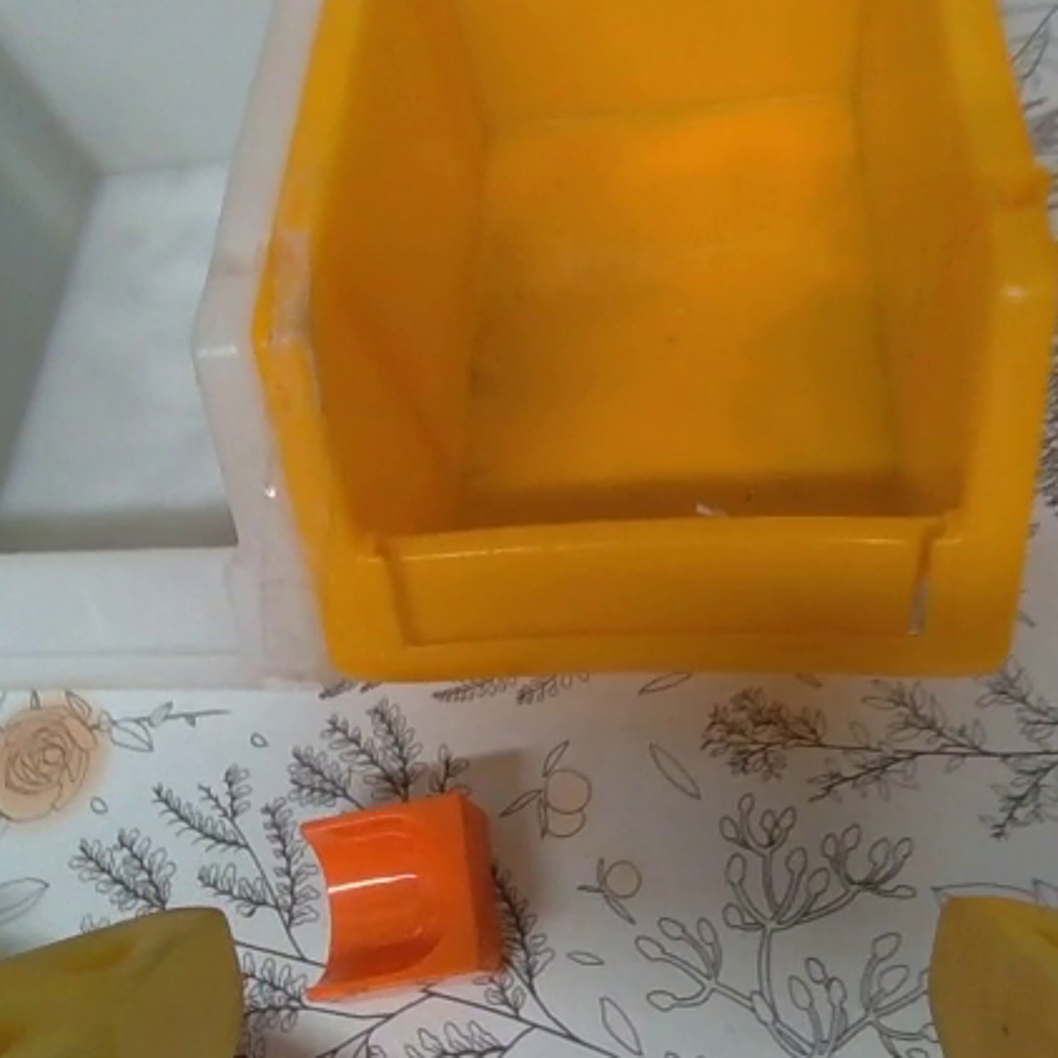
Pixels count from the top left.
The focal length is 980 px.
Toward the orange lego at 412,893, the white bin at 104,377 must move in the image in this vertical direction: down.
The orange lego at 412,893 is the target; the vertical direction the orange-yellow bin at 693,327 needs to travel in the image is down.
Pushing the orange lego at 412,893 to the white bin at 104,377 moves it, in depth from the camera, farther
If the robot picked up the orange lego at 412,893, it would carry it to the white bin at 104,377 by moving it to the left in the frame.
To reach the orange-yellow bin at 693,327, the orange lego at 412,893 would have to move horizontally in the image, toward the right.
